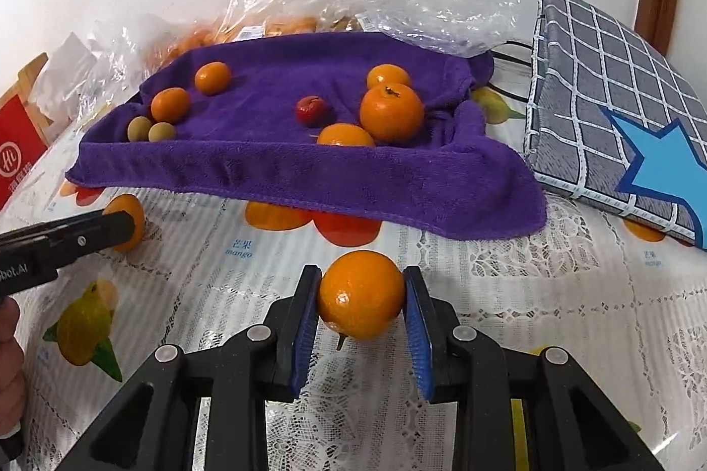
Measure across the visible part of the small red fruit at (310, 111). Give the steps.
Real size ≈ 2.5 cm
Endpoints: (296, 115), (328, 107)
Size in the image = √((328 - 296)² + (115 - 107)²) = 33 px
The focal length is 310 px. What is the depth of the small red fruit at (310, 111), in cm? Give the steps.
Depth = focal length × real size / size in the image = 310 × 2.5 / 33 = 23.5 cm
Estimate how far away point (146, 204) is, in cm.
18.9
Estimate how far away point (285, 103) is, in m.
0.257
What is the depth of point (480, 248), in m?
0.150
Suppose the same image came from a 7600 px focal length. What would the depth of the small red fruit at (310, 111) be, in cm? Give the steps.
Depth = focal length × real size / size in the image = 7600 × 2.5 / 33 = 575.8 cm
